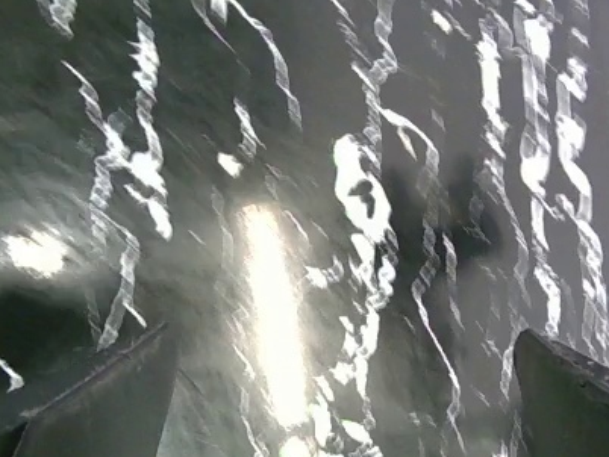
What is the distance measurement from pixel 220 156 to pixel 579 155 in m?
0.24

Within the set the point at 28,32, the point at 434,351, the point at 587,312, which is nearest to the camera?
the point at 28,32

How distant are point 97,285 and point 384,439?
0.14m

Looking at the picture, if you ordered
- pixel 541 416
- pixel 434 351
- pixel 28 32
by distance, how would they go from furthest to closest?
pixel 434 351
pixel 28 32
pixel 541 416

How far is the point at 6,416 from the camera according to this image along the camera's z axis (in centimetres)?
8.7

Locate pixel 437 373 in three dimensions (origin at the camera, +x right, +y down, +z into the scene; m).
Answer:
(0.064, 0.070, 0.279)

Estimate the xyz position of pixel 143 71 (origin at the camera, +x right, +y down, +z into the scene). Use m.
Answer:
(-0.053, -0.051, 0.202)

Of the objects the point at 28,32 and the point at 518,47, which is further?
the point at 518,47

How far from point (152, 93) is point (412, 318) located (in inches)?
5.85

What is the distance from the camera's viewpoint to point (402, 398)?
26.6 cm

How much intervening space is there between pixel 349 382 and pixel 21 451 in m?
0.18

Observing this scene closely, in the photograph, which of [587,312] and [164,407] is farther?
[587,312]

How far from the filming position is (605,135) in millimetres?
370

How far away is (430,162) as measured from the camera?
278 mm

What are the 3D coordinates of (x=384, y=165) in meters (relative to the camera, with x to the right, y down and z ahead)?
(0.035, -0.028, 0.262)

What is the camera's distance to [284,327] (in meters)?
0.23

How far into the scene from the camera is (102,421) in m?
0.11

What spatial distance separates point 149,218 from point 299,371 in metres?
0.08

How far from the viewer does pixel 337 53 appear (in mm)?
248

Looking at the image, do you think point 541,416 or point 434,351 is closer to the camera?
point 541,416

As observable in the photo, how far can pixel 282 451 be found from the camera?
0.23m

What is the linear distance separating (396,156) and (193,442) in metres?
0.15

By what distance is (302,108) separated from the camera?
0.24 meters
